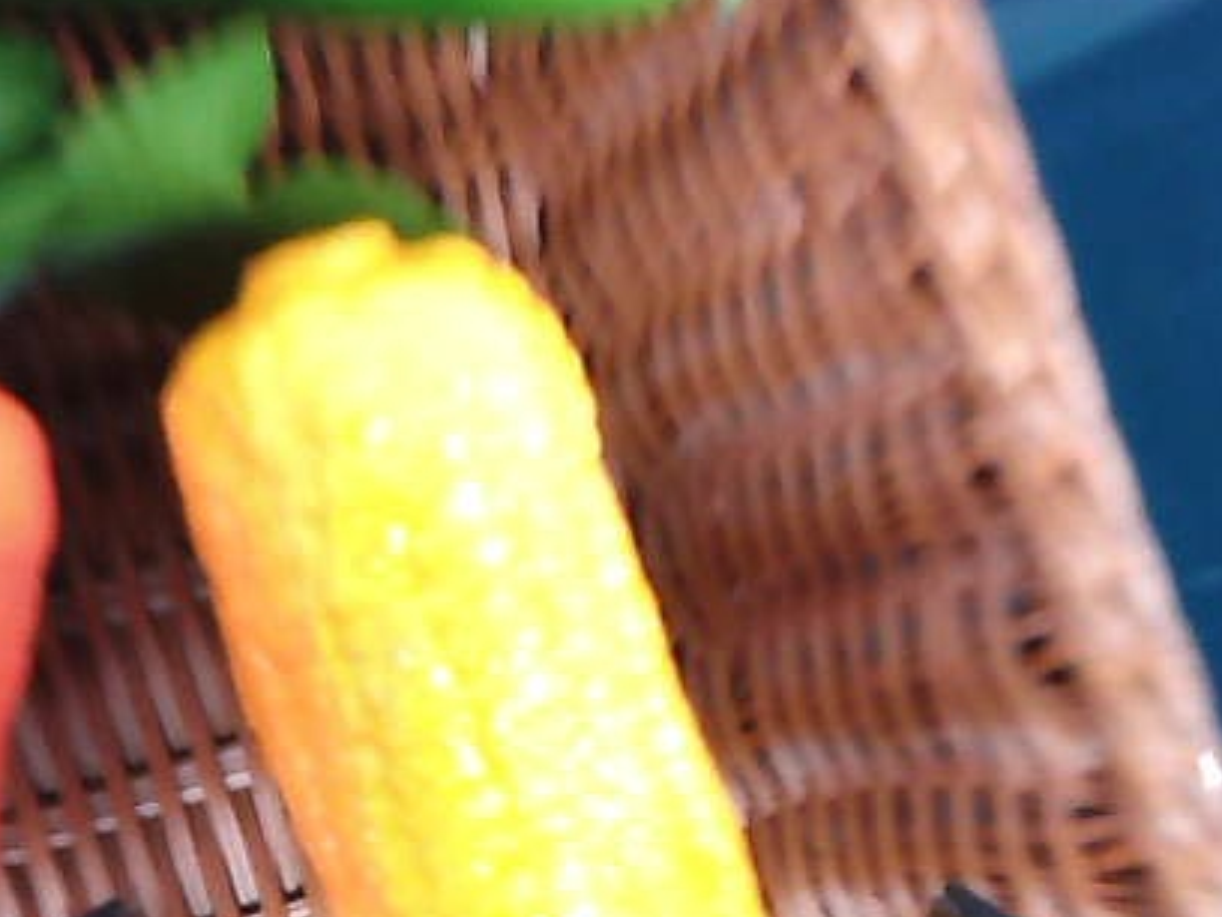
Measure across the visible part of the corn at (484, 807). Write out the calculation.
Actual span: about 4.2 cm
Endpoints: (317, 866), (696, 734)
Apparent span = sqrt((696 - 317)^2 + (866 - 734)^2) = 401 px
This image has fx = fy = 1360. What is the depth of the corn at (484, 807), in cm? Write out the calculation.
Distance = focal length * actual span / apparent span = 1360 * 4.2 / 401 = 14.2 cm
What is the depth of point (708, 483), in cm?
17.6
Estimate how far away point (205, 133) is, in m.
0.140
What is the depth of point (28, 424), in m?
0.137
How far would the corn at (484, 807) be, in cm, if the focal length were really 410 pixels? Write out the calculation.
Distance = focal length * actual span / apparent span = 410 * 4.2 / 401 = 4.3 cm
